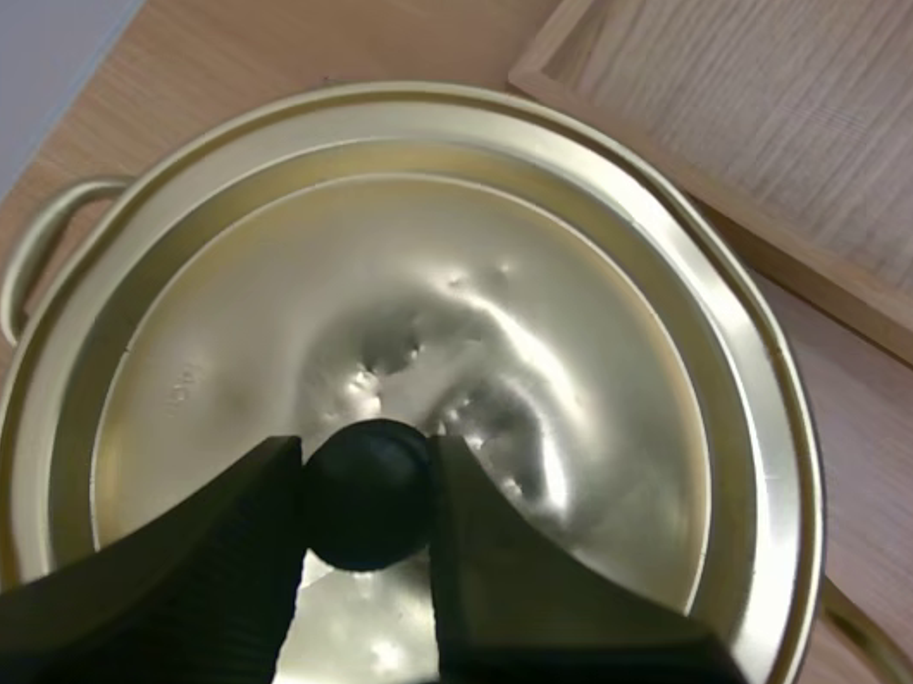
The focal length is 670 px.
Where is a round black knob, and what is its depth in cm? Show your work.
Position in the image: (369, 503)
Endpoints: (368, 421), (368, 571)
Size in pixels = 571 - 421 = 150 px
True size ≈ 2.7 cm
Depth = focal length × true size / size in pixels = 670 × 2.7 / 150 = 12.1 cm
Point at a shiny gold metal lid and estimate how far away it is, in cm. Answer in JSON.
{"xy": [443, 302], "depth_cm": 14.5}
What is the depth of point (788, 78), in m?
0.208
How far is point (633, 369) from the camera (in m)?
0.141
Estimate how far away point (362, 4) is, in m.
0.245
